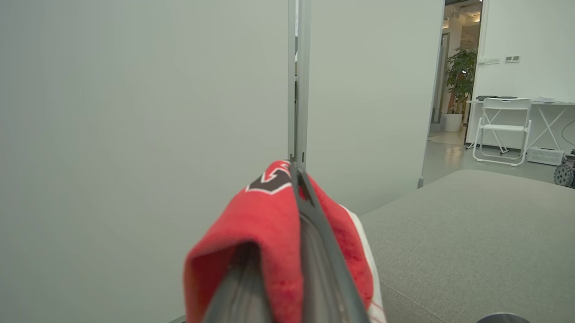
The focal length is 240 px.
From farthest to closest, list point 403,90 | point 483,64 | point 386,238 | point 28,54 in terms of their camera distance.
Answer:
1. point 483,64
2. point 403,90
3. point 386,238
4. point 28,54

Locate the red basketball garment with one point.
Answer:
[259, 219]

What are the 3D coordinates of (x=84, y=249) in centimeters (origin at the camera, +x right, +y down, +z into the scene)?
(-45.5, 19.8, 50.9)

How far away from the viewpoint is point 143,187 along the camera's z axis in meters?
0.557

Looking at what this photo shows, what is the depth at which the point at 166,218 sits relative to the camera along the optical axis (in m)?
0.613

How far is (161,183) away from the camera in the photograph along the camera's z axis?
1.904 feet

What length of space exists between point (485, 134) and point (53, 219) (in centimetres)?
432.0

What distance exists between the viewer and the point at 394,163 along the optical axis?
51.51 inches

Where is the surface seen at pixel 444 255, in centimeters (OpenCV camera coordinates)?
(32.7, 19.6, 50.0)

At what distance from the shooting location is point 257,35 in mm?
625

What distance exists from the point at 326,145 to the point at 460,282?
587mm

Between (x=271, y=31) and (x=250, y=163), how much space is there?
378mm

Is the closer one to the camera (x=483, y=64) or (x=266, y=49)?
(x=266, y=49)

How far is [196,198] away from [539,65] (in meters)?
4.088

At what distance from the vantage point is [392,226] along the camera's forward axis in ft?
2.039

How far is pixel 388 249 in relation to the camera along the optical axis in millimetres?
538

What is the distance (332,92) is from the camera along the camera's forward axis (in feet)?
2.876

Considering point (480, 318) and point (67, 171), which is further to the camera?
point (67, 171)
